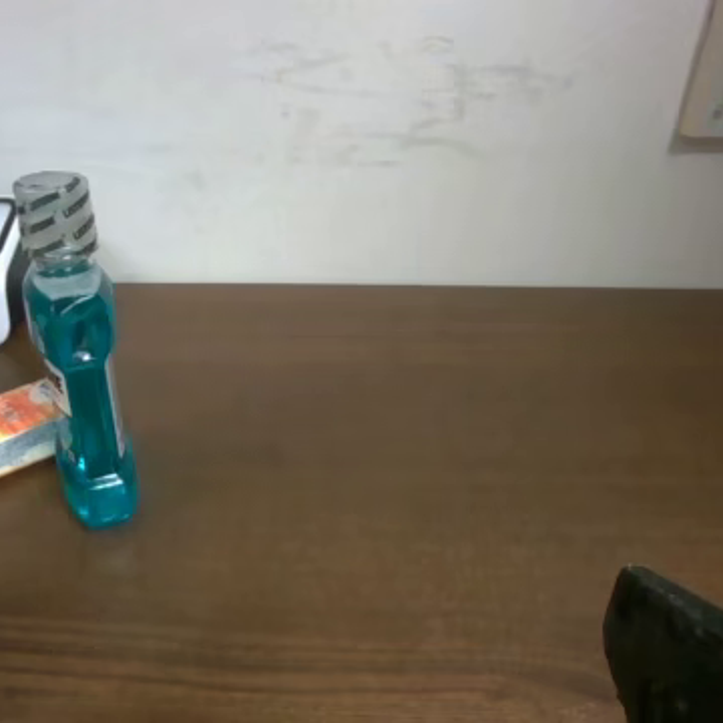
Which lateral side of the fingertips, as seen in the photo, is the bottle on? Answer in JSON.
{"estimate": "left"}
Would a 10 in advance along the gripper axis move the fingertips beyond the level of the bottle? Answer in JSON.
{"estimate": true}
